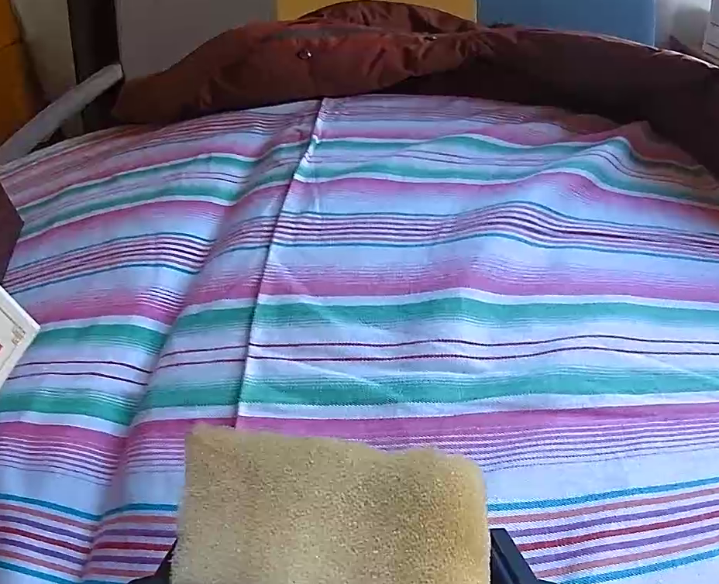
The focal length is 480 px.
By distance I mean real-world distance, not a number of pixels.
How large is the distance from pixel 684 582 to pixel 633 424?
0.069 m

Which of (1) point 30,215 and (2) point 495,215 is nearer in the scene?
(2) point 495,215

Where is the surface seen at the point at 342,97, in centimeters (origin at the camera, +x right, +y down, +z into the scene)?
(-1.4, -18.7, 42.8)

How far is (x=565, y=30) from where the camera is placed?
0.375m

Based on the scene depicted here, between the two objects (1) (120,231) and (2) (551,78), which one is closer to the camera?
(1) (120,231)

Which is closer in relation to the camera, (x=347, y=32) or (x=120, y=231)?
(x=120, y=231)

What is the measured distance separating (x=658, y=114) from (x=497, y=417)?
0.388 m

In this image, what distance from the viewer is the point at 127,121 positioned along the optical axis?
464 millimetres

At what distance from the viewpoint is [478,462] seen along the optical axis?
0.159 metres

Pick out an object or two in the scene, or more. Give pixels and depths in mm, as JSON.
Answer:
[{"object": "yellow sponge block", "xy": [338, 531], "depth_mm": 83}, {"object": "striped bedsheet", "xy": [500, 299], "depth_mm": 222}]

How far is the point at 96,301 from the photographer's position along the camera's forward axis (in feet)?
0.801

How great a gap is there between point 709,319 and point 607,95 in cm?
27.1

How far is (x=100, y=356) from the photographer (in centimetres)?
21.3

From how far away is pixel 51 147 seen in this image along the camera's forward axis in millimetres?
489

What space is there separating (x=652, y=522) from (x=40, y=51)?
1718 mm

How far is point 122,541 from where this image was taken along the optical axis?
0.140m

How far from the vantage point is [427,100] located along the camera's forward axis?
0.420 m

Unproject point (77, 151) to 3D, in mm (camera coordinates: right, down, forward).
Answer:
(-300, -173, 446)
